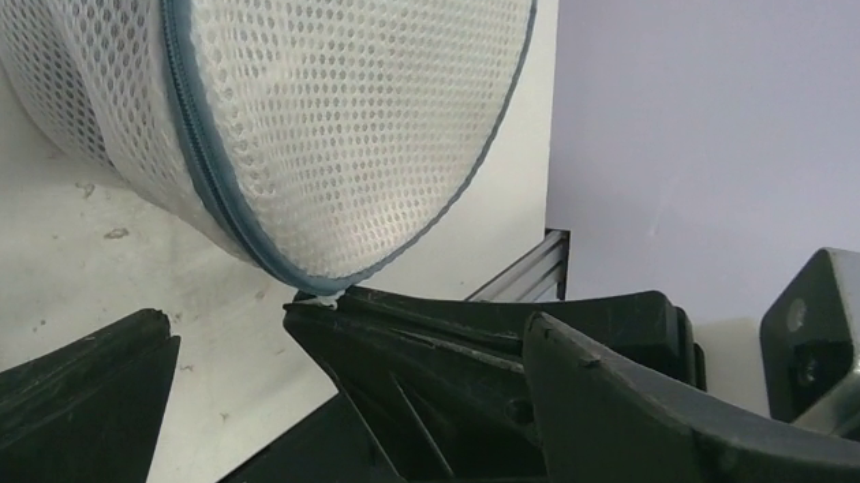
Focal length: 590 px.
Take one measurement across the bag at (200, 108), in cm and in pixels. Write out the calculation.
Real size ≈ 17.7 cm
Edges: (26, 108), (504, 108)
Apparent size = 504 − 26 = 478 px
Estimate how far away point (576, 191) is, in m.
0.70
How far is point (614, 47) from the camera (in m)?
0.62
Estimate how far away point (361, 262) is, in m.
0.20
